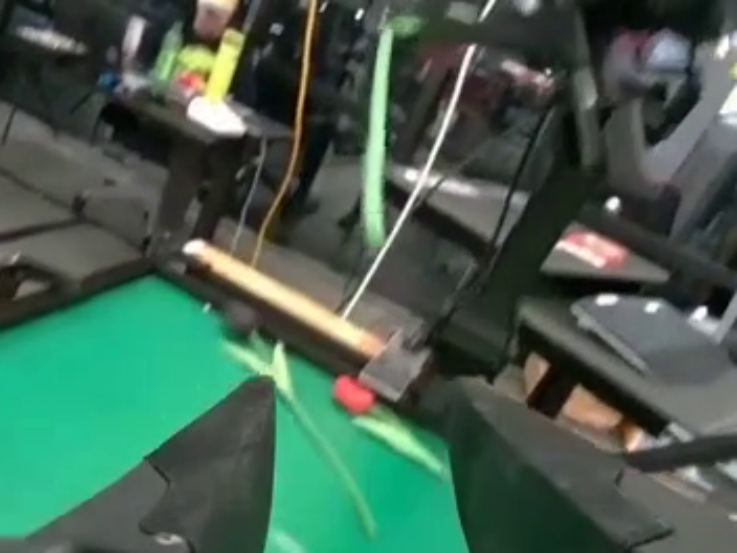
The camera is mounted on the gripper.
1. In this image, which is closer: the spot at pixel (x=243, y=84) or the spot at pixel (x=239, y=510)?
the spot at pixel (x=239, y=510)
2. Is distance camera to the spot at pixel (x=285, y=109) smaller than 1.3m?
no
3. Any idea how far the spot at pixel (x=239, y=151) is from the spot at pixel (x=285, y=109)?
about 0.75m
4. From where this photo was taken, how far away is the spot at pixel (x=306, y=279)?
about 3.25m
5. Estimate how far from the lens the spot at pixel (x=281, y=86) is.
about 2.92m
